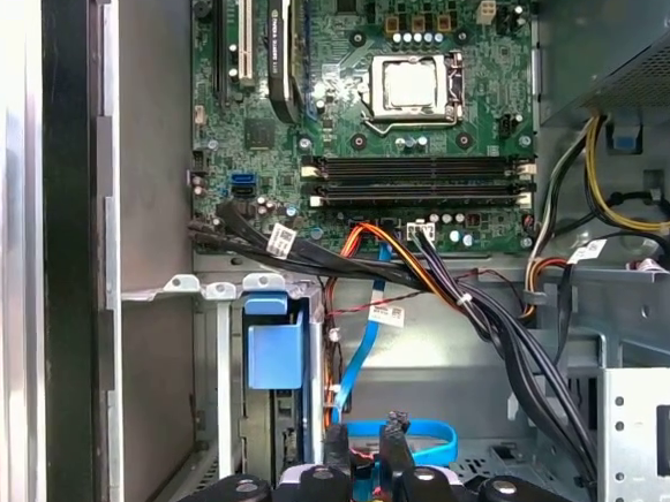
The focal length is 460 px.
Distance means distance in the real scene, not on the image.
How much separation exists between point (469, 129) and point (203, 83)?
7.63 inches

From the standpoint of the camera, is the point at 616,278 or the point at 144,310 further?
the point at 144,310

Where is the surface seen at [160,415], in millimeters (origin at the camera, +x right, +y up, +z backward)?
(-104, -98, -268)

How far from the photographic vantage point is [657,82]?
0.26 m

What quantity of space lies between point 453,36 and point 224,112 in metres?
0.17

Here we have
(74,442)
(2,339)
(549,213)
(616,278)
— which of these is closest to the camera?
(74,442)

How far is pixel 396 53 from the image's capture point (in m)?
0.33

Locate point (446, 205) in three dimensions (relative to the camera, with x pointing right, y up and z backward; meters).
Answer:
(0.078, 0.032, -0.320)

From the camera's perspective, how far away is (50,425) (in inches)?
6.68

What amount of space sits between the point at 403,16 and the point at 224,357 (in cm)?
27.2

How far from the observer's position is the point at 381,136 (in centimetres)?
32.6

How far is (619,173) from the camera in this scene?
1.093 feet

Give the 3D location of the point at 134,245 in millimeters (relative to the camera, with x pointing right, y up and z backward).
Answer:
(-105, 3, -239)

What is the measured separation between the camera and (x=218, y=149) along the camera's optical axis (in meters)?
0.33

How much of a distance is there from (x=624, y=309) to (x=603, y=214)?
0.10m

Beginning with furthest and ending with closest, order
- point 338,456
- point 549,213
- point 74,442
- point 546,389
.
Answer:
point 549,213
point 546,389
point 74,442
point 338,456

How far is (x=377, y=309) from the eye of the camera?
28.4 centimetres

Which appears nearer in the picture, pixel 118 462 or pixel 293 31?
pixel 118 462

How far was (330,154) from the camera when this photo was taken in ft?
1.07

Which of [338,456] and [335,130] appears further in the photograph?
[335,130]

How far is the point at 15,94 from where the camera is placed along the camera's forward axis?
353mm

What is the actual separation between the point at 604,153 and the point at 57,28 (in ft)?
1.12

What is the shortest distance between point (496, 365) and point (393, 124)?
0.19 metres
